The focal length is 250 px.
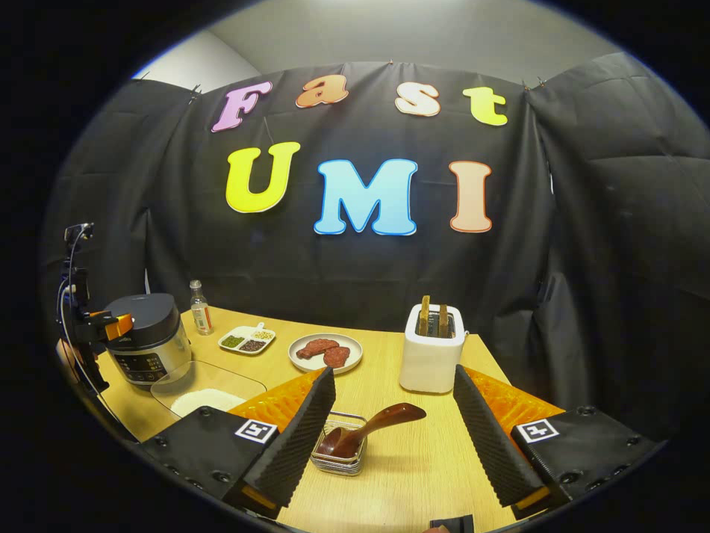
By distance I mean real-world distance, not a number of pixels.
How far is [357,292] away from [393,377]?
41.6cm

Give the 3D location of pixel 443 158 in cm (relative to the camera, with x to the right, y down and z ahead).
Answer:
(30.9, -46.2, 75.9)

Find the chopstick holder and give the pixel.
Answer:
(337, 455)

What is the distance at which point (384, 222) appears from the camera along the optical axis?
2.678 feet

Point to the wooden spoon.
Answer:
[369, 427]

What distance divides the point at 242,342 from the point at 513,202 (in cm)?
108.1

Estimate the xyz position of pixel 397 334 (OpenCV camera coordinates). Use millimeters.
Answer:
(135, 254, 746)

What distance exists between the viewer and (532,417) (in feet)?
0.195

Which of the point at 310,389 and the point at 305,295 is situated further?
the point at 305,295

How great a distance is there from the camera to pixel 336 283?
2.858 ft

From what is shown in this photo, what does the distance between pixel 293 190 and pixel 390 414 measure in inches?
33.79

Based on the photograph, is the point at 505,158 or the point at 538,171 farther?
the point at 505,158

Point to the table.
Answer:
(393,475)

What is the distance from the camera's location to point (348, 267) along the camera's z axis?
85.7cm

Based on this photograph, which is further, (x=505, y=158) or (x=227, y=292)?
(x=227, y=292)

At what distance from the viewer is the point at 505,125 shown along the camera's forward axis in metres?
0.691

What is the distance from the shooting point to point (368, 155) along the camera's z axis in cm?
79.6

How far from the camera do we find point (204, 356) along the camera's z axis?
55.3 centimetres

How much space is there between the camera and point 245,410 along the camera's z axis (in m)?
0.084

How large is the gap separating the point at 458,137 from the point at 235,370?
1141mm
